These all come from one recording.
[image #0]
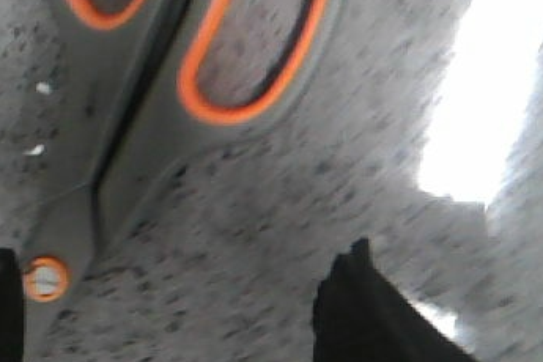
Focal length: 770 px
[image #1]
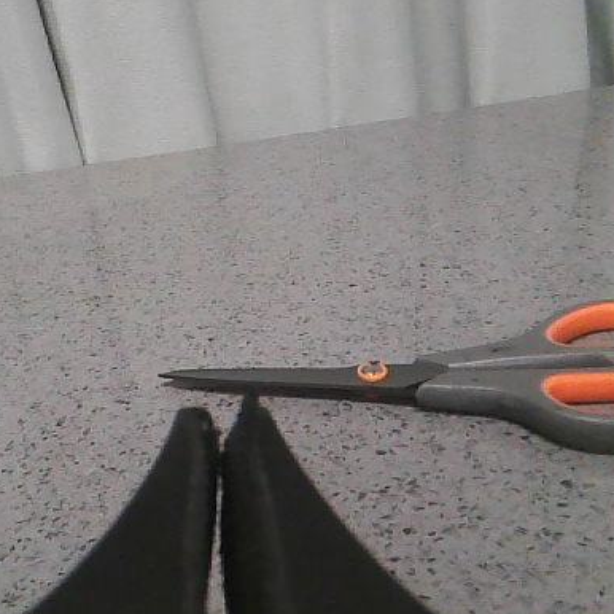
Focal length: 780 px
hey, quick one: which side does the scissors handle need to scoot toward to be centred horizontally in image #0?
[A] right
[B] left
[A] right
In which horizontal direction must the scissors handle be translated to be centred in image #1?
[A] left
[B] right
[A] left
